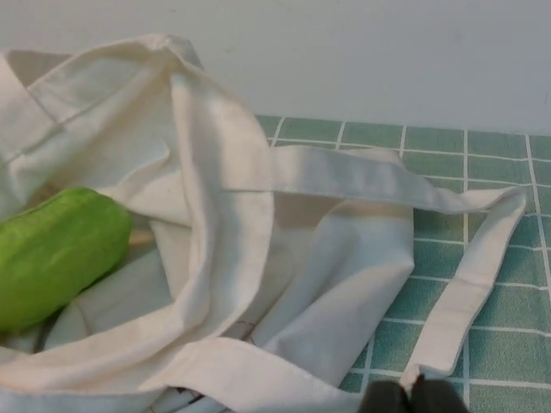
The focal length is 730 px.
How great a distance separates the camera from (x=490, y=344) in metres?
0.353

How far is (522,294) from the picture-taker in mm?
385

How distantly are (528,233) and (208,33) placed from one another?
268 millimetres

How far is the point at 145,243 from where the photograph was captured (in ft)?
1.339

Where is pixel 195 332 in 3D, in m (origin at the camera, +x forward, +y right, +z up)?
(0.311, -0.033, -0.053)

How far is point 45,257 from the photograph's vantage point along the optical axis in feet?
1.123

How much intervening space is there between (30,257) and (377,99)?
0.302 metres

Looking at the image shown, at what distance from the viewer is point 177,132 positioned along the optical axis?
14.42 inches

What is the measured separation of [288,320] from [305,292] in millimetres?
23

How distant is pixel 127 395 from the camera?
0.277 metres

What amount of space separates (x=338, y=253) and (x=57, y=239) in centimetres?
13.6

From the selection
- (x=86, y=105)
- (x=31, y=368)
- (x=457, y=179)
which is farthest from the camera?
(x=457, y=179)

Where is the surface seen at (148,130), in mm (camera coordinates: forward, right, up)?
(400, -66, 40)

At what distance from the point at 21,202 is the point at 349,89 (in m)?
0.264

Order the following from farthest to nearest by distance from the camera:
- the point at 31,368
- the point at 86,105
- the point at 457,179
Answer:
1. the point at 457,179
2. the point at 86,105
3. the point at 31,368

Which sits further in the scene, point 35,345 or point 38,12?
point 38,12

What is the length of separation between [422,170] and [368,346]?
18.7cm

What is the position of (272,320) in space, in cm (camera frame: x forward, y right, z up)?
(33.1, -0.1, -5.2)

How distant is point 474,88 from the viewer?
21.07 inches

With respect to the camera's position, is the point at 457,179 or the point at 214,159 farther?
the point at 457,179

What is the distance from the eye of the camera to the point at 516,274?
399 millimetres

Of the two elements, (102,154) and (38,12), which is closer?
(102,154)

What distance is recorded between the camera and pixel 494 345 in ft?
1.153
